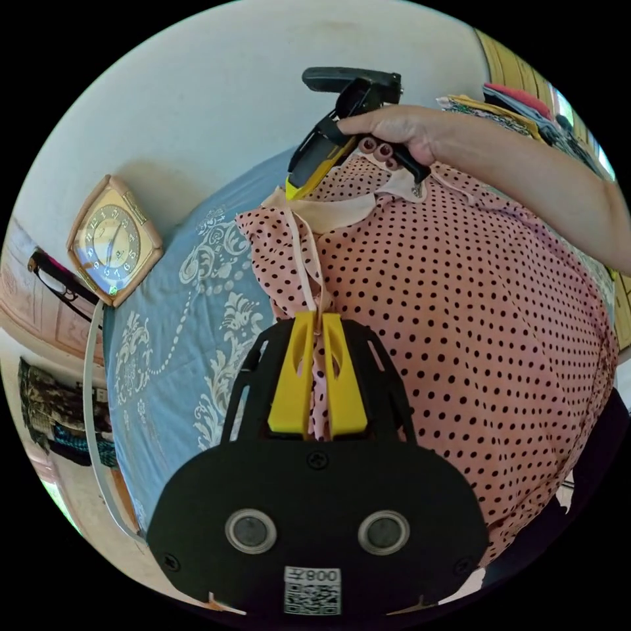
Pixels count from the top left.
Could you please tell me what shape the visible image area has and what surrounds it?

The view is a circular, fisheye-style image surrounded by black.

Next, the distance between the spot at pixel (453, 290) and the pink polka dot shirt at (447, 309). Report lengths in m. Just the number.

0.030

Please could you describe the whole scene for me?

A pink garment with dark polka dots is spread over a blue cloth with white floral patterns, and a black gripper with yellow jaws is in the foreground. A person's hand holds another black and yellow gripper at the far side of the garment. A clock stands on the left, and a pile of folded fabrics is in the background on the right.

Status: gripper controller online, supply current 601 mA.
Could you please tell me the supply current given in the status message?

The supply current is 601 mA.

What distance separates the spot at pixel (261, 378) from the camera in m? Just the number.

0.078

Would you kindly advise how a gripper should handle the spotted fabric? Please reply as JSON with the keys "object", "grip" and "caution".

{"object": "spotted fabric", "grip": "pinch an edge gently between the jaw tips", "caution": "move slowly and avoid pulling hard, so the cloth does not stretch or tear"}

